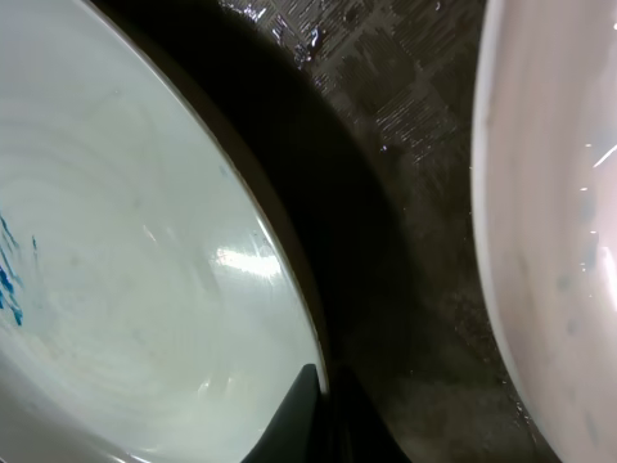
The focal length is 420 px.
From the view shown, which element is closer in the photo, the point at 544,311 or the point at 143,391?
the point at 544,311

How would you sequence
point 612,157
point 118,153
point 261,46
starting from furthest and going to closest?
point 118,153 → point 261,46 → point 612,157

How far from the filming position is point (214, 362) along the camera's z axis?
11.7 centimetres

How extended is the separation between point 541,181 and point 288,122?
4.7 cm

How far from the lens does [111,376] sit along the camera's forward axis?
0.144 metres

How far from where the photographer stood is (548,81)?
58 millimetres

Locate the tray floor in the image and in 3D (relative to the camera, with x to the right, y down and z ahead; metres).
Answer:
(396, 232), at (0.018, 0.000, 0.084)

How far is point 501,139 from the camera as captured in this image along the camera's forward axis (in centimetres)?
6.4

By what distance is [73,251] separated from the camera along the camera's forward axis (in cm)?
12.3

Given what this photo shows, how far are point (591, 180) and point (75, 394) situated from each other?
177 mm

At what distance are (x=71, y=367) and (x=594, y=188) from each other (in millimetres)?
167

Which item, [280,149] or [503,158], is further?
[280,149]

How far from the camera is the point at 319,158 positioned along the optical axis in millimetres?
84

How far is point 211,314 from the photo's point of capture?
0.109 metres

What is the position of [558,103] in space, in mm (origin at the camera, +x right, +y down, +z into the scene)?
(36, -19, 58)

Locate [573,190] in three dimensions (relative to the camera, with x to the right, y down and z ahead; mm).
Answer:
(41, -6, 62)

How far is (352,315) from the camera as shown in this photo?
0.320 ft

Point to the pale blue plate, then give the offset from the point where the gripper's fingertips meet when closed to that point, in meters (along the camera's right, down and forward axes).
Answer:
(88, 283), offset (-0.069, -0.019, 0.031)
